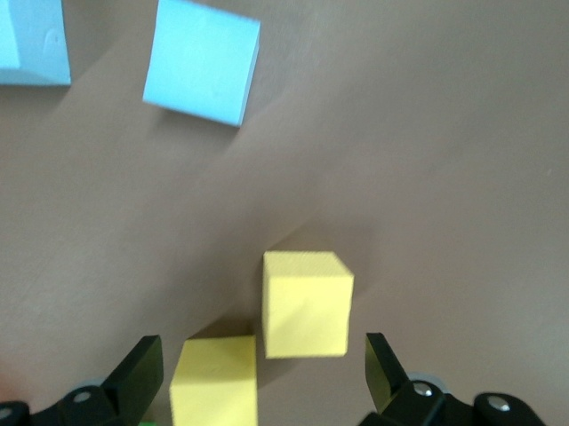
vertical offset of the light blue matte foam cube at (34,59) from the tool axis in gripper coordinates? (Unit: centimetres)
Move the gripper 14.9 cm up.
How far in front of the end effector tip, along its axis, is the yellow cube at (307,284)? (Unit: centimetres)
About 7.9 cm.
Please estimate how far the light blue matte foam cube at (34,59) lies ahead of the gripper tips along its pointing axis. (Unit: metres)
Around 0.067 m forward.
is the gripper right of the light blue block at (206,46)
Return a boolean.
True
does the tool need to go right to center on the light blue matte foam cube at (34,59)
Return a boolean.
False
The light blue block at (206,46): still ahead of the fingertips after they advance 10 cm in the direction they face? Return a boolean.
False
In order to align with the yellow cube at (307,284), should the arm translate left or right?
Right, as far as I can tell.
